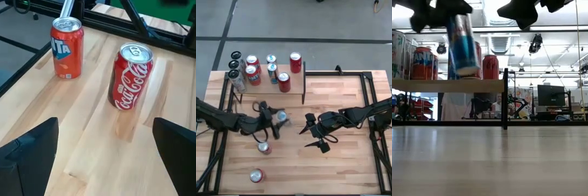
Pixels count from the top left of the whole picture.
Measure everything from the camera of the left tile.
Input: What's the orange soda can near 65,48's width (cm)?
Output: 6.0 centimetres
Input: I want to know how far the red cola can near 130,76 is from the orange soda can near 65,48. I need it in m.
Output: 0.137 metres
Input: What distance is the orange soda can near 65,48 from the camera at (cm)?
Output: 33.9 centimetres
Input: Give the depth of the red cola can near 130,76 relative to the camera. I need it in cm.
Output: 28.8 centimetres
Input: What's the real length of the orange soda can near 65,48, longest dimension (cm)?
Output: 12.5 centimetres
